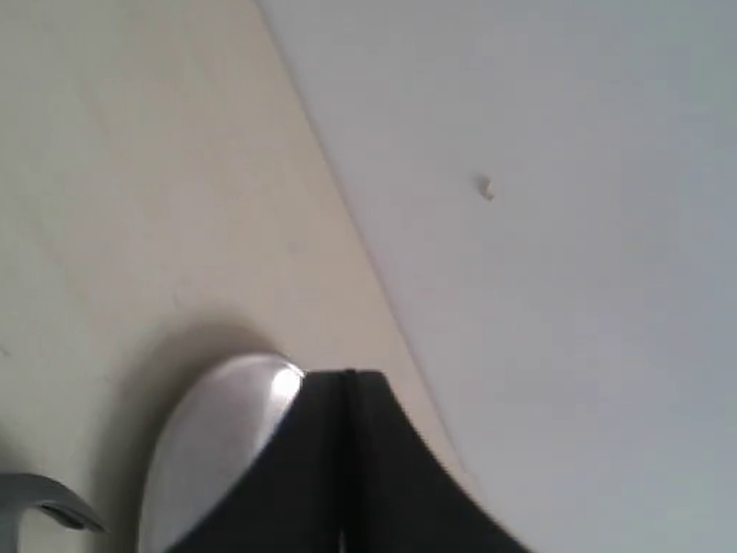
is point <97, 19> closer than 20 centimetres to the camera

No

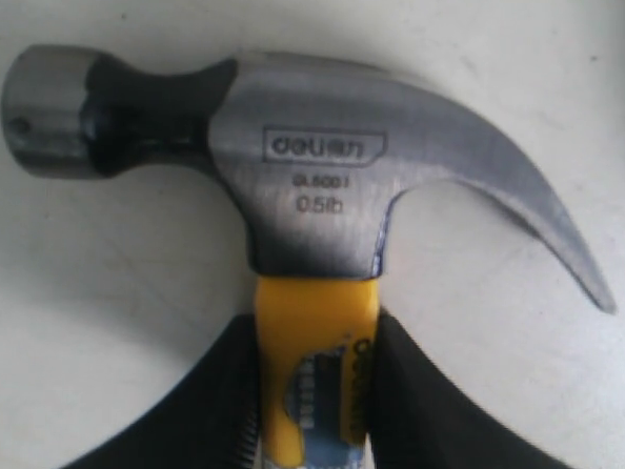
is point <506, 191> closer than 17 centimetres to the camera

Yes

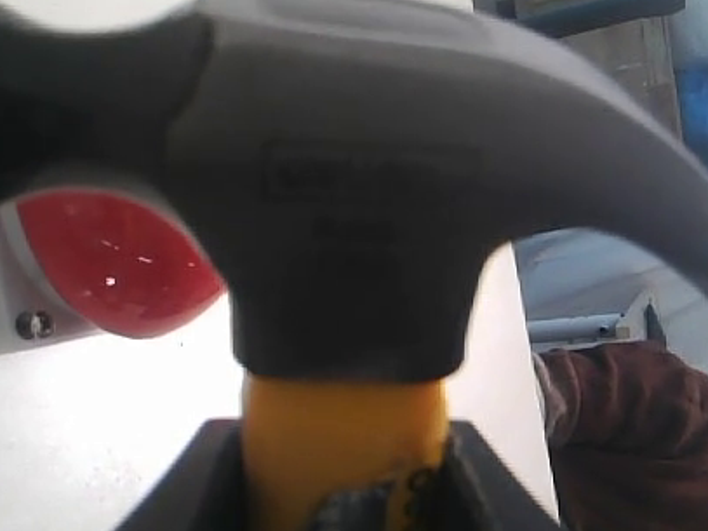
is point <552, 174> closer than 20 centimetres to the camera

Yes

